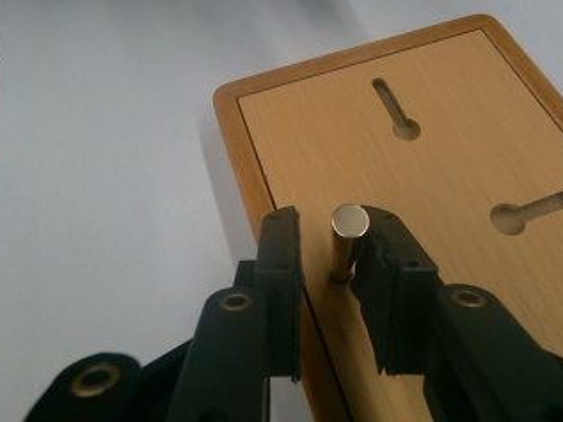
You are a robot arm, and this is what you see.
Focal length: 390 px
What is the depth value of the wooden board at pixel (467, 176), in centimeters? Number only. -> 13.5
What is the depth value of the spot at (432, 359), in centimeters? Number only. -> 6.9
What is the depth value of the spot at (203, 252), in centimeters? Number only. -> 14.3
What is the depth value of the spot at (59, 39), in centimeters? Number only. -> 19.2
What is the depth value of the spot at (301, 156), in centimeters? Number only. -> 14.2
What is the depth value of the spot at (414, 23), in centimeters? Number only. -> 18.5
